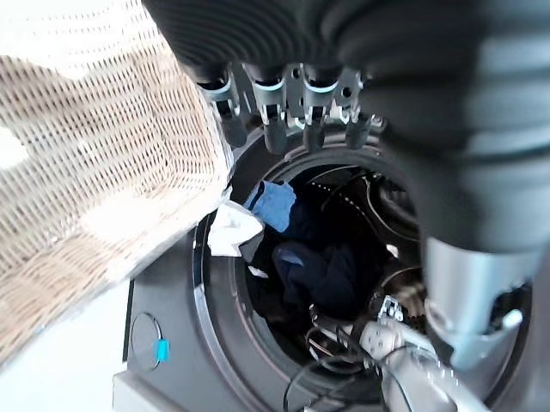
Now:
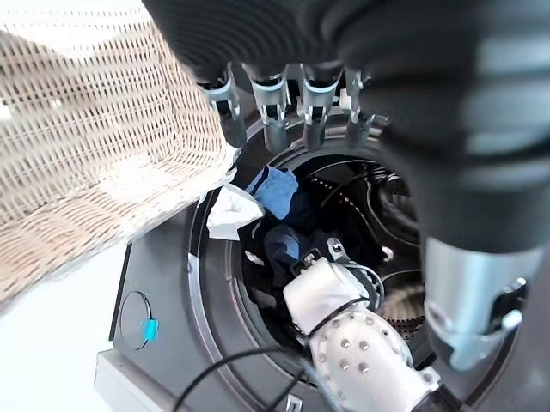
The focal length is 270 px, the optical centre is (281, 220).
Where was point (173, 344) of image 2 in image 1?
[185, 363]
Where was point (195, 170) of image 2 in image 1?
[190, 195]
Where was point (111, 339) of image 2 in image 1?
[125, 360]
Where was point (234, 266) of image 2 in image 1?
[238, 281]
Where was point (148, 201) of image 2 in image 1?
[145, 233]
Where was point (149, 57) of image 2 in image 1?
[132, 89]
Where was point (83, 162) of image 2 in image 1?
[77, 201]
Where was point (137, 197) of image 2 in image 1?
[133, 231]
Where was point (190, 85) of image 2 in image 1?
[177, 111]
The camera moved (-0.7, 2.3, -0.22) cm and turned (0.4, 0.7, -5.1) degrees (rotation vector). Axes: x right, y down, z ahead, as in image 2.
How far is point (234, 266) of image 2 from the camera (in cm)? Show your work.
Same point in image 1: (238, 281)
Lens distortion: small
Without the rotation = (238, 281) rotated by (-0.4, -0.7, 5.1) degrees = (229, 279)
Parallax in y = 279 - 266 = 13 px
Pixels from centre = 279 - 220 = 59 px
Depth = (focal length * move down - pixels from centre * move ahead) / parallax = (270 * 2.3 - 59 * (-0.22)) / 13 = (621 - (-12.98)) / 13 = 633.98 / 13 = 48.8 cm
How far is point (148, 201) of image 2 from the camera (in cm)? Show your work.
Same point in image 1: (145, 233)
Lens distortion: small
Without the rotation = (145, 233) rotated by (-0.4, -0.7, 5.1) degrees = (140, 223)
Parallax in y = 223 - 201 = 22 px
Pixels from centre = 223 - 220 = 3 px
Depth = (focal length * move down - pixels from centre * move ahead) / parallax = (270 * 2.3 - 3 * (-0.22)) / 22 = (621 - (-0.66)) / 22 = 621.66 / 22 = 28.3 cm
